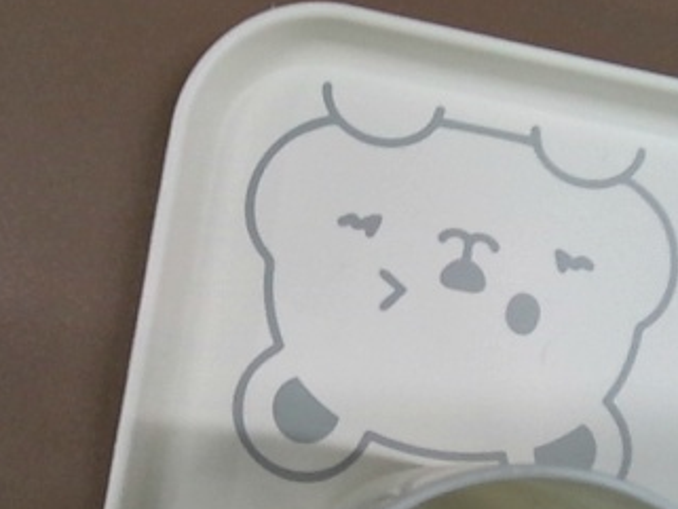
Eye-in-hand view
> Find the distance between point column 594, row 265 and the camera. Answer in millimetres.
195
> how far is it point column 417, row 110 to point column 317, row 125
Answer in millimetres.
23
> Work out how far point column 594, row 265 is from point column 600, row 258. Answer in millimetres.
2
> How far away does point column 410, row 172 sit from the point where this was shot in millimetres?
192
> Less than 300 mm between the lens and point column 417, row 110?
yes
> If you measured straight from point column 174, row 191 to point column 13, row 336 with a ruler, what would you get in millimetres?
49
